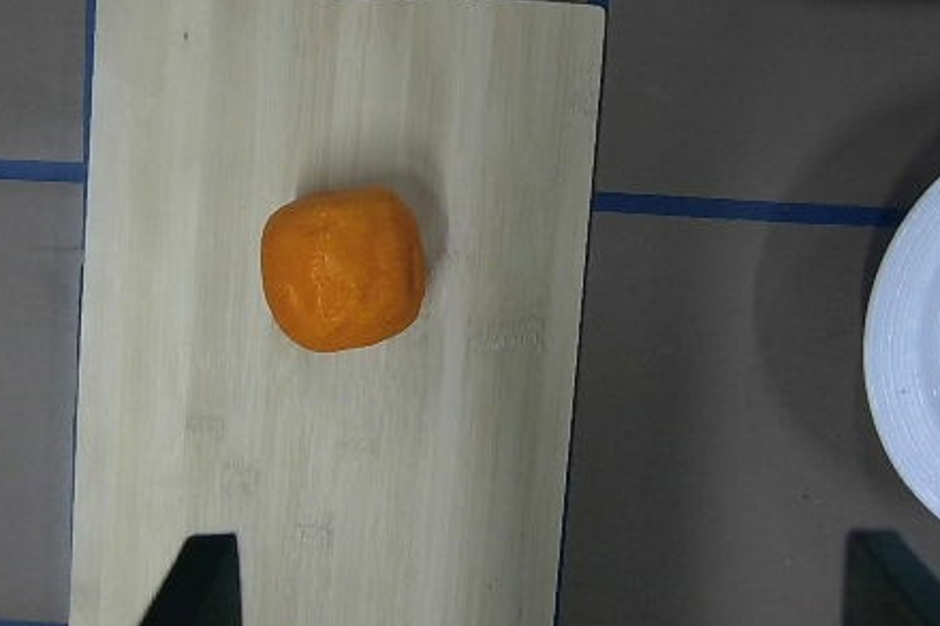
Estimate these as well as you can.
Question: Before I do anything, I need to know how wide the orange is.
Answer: Something like 0.07 metres.

